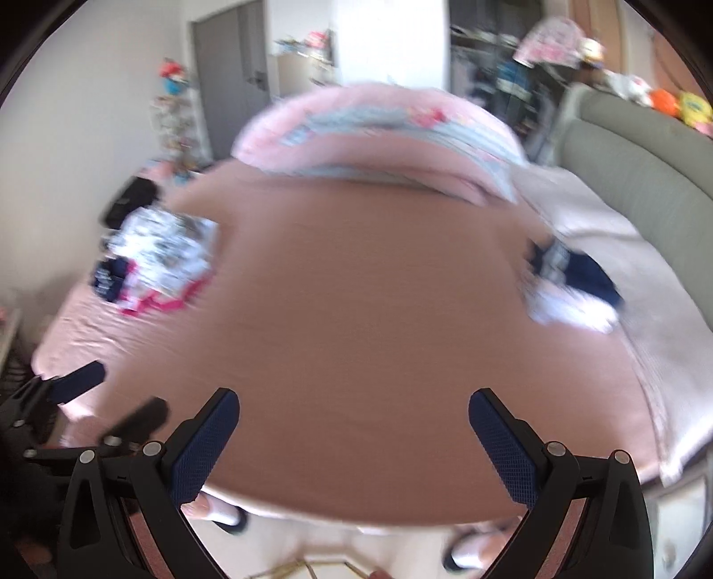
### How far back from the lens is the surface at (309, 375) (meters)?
0.379 meters.

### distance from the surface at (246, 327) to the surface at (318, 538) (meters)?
0.601 meters.

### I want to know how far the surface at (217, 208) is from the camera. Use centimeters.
76.9 centimeters.

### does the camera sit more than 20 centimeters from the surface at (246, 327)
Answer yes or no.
Yes.

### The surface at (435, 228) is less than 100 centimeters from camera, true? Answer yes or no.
Yes.

